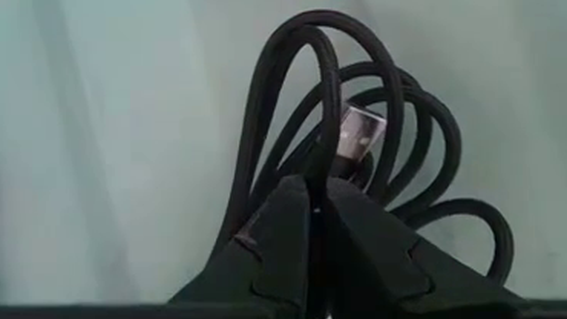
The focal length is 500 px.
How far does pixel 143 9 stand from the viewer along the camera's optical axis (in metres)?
0.156

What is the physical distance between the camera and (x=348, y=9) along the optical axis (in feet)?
0.454

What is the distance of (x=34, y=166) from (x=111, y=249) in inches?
1.60

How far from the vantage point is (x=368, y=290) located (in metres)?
0.070

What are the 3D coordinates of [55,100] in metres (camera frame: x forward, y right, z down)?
(0.169, -0.078, -0.020)

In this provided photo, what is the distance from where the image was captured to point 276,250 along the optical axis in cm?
7.3

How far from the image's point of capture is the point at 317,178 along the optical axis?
10.6 cm

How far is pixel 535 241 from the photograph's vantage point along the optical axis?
0.436 ft

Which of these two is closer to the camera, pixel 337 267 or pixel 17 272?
pixel 337 267

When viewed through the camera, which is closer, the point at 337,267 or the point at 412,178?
the point at 337,267

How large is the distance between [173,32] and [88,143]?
0.158 feet

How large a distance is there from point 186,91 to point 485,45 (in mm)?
87

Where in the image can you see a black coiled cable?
(357,137)

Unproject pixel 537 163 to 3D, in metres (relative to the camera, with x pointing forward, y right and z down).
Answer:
(0.130, 0.065, 0.001)

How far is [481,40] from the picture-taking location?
130 mm

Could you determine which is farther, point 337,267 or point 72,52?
point 72,52

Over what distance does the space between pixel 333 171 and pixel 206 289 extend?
0.213ft

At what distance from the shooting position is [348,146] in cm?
12.4
